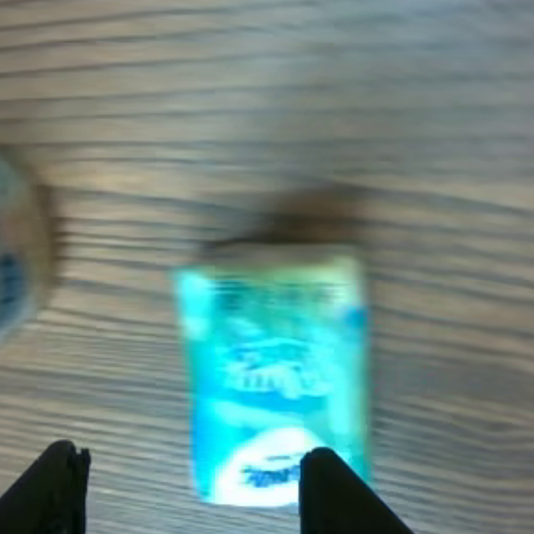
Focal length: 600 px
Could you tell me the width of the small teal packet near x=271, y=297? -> around 4.7 cm
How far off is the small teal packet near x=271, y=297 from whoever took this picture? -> around 15.6 cm
